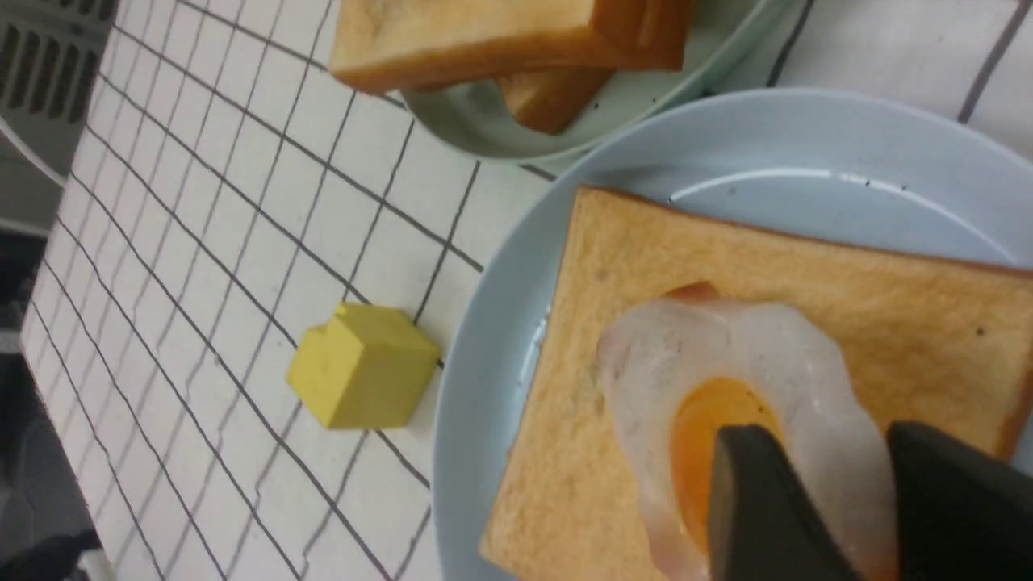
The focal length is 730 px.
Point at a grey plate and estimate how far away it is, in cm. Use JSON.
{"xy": [819, 164], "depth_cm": 17.9}
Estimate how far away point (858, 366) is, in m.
0.153
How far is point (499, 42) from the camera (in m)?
0.194
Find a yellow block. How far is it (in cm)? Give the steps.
Pixel: (364, 361)
Edge pixels: (301, 341), (421, 396)
Size in pixels = √((421 − 301)² + (396 − 341)²) = 132 px
Actual size ≈ 4.8 cm
Depth = focal length × actual size ÷ size in pixels = 730 × 4.8 ÷ 132 = 26.5 cm
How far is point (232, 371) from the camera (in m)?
0.375
